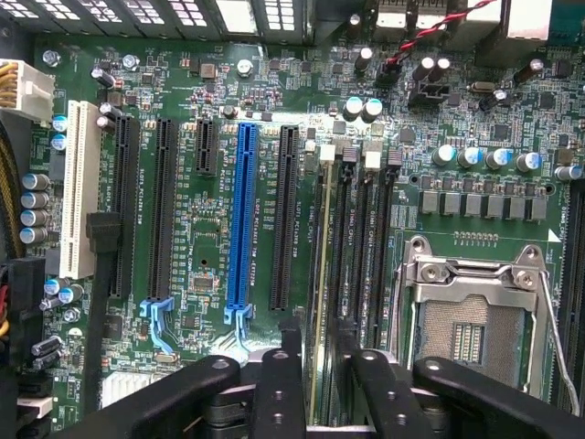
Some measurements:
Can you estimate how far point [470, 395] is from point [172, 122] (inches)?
6.4 inches
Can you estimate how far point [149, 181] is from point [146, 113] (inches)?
1.4 inches
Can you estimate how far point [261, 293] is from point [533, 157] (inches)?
5.8 inches
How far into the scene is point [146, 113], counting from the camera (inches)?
7.3 inches
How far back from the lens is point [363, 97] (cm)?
18.0 centimetres
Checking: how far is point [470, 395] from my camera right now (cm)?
8.6 centimetres
